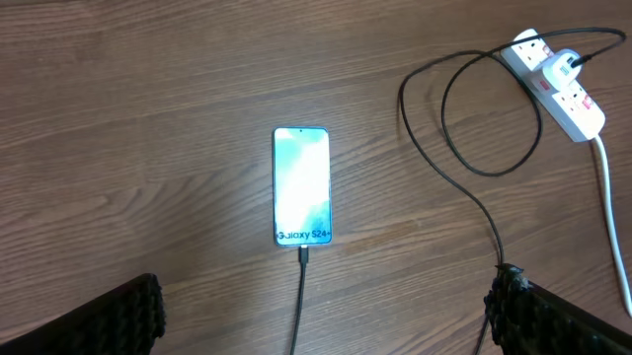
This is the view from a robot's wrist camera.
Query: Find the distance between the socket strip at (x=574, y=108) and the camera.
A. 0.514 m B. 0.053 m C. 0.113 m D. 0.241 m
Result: A.
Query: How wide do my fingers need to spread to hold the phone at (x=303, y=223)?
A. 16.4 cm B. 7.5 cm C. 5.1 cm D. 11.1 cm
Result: B.
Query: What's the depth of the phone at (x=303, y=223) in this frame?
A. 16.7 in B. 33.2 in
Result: A.
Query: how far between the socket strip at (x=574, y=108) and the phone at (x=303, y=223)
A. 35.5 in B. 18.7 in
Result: B.
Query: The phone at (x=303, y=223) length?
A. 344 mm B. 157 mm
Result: B.
